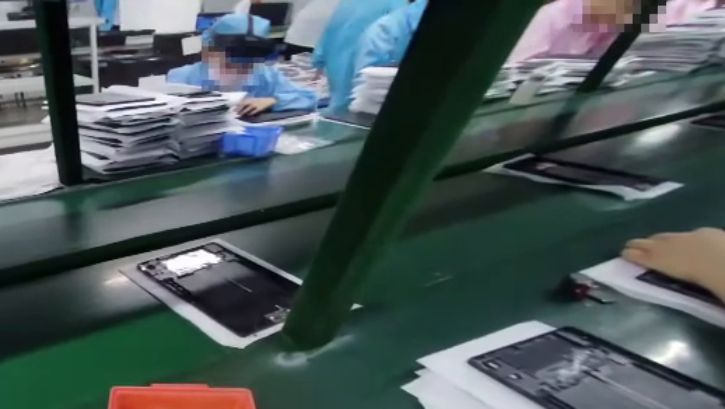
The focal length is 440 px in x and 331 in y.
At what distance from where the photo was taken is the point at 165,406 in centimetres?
33.8

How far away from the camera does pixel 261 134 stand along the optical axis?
1288 mm

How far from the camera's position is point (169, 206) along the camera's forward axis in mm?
1135

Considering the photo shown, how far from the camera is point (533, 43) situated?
263.4 centimetres

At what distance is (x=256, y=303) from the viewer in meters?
0.607

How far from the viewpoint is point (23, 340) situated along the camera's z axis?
0.405 m

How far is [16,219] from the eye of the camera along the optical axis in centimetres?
82.7

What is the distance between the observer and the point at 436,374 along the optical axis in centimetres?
51.7

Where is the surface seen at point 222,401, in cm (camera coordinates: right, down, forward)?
(-9.2, 21.4, 35.2)

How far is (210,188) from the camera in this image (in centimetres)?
121.6
